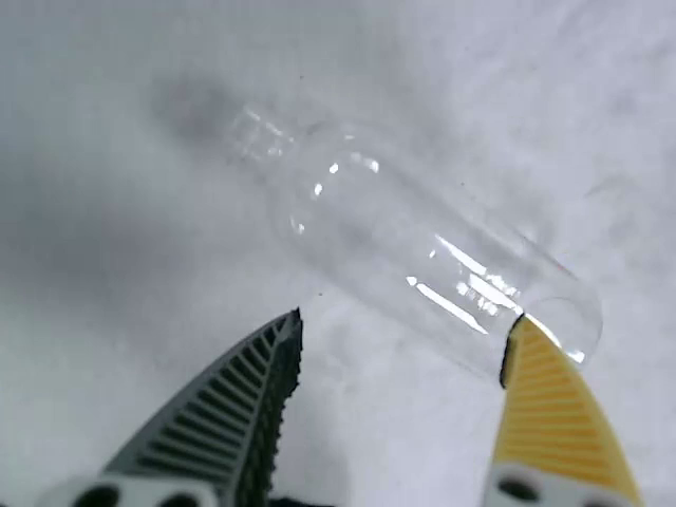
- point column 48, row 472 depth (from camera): 19.7 cm.
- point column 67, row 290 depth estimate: 16.8 cm.
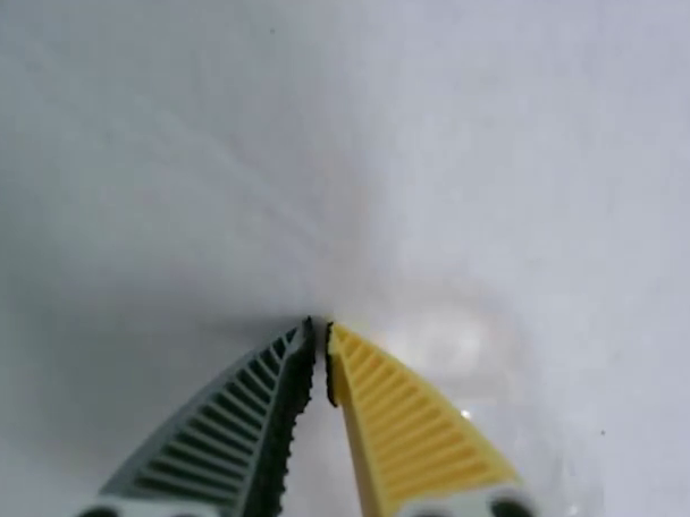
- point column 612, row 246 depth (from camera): 12.3 cm.
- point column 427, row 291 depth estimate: 12.8 cm.
